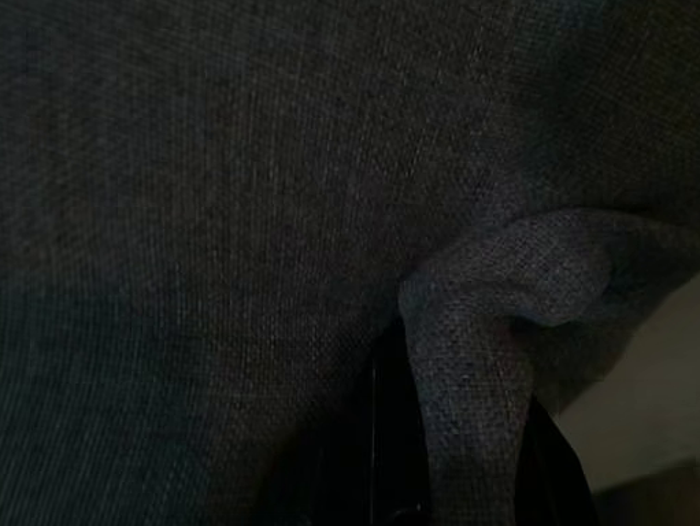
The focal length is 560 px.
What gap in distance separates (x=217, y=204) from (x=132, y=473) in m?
0.043

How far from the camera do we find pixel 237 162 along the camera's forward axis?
72 mm

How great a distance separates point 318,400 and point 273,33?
56 millimetres

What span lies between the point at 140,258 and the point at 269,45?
0.032m

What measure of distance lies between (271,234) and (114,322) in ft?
0.080

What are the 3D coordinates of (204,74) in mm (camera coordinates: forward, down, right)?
(68, -23, -17)

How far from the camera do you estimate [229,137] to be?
2.78 inches

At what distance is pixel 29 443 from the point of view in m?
0.081

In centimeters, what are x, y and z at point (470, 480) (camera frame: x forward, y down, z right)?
(6.6, 2.6, 1.4)

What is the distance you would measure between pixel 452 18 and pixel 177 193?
1.65 inches

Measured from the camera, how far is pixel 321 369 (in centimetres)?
9.1

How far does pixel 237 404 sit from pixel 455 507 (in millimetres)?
37

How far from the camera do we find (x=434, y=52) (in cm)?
7.3

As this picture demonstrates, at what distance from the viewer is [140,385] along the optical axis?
0.082 m

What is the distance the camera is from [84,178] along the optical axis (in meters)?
0.070

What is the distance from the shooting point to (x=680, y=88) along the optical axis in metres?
0.077

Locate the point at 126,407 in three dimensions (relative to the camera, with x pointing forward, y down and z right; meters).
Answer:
(0.082, 0.021, -0.032)

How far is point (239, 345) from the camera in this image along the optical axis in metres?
0.084
